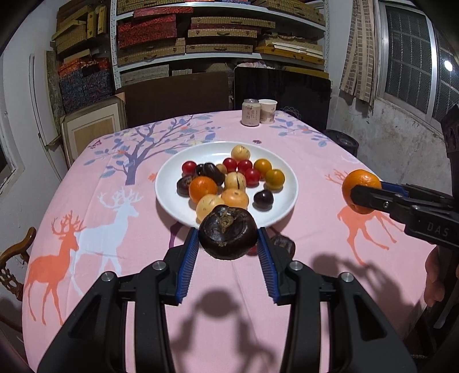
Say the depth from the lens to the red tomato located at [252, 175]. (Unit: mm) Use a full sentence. Looking through the camera, the red tomato located at [252, 175] is about 321 mm away.
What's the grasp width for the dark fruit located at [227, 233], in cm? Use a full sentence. The dark fruit located at [227, 233] has a width of 3.8 cm.
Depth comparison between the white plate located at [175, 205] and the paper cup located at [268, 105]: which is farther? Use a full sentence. Checking the white plate located at [175, 205] against the paper cup located at [268, 105], the farther from the camera turns out to be the paper cup.
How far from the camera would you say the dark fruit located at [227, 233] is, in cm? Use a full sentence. From the lens, the dark fruit located at [227, 233] is about 10.8 cm away.
